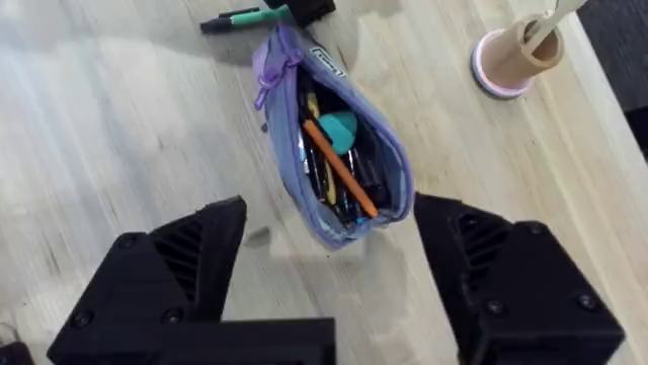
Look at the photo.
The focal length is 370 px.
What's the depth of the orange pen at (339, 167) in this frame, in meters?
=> about 0.352 meters
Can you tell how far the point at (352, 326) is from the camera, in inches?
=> about 15.0 inches
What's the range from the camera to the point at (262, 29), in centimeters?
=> about 39.9 centimeters
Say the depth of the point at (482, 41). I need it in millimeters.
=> about 427 millimeters
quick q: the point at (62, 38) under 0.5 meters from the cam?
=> yes
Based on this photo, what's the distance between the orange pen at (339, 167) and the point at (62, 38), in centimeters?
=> about 30.1 centimeters
